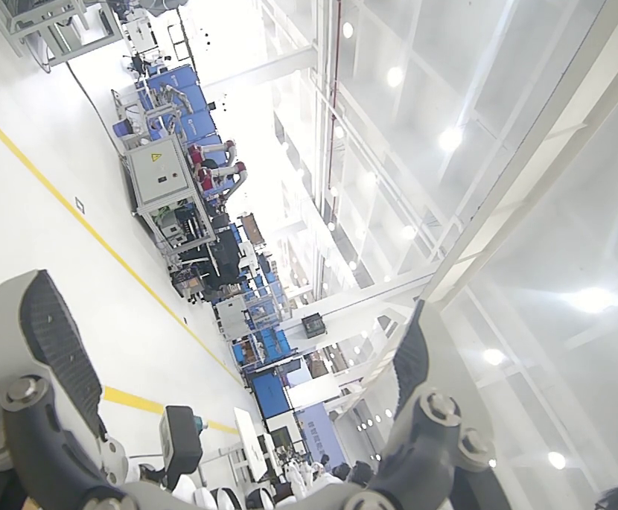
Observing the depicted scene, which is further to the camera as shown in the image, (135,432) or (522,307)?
(522,307)

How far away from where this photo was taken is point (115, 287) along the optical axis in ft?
9.48

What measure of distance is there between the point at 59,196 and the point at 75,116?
1611mm

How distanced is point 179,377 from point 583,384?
18.428 ft

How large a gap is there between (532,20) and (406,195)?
3593 mm

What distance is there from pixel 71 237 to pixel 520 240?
6.05m

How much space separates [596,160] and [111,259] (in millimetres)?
5455

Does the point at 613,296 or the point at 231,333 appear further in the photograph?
the point at 231,333

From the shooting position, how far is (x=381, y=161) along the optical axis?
7.97 m

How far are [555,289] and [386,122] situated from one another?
4.23 meters

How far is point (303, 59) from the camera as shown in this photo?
8417 mm

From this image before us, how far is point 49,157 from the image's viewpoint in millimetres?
2503

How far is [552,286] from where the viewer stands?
5.53 meters

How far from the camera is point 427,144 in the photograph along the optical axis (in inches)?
277.79

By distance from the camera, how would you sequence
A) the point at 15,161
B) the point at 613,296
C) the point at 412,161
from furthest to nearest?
1. the point at 412,161
2. the point at 613,296
3. the point at 15,161

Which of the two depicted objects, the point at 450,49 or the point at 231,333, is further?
the point at 231,333

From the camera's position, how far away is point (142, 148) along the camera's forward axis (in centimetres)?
488.4

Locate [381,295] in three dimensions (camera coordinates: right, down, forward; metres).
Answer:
(1.654, 0.952, 8.563)

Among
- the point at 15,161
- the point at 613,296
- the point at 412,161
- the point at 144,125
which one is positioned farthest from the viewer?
the point at 412,161

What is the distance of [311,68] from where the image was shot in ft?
28.38

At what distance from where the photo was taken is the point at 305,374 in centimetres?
940.0

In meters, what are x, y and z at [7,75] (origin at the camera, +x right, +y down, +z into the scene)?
(-2.167, -1.327, 2.261)

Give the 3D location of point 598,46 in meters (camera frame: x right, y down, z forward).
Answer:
(2.576, -1.851, 3.507)
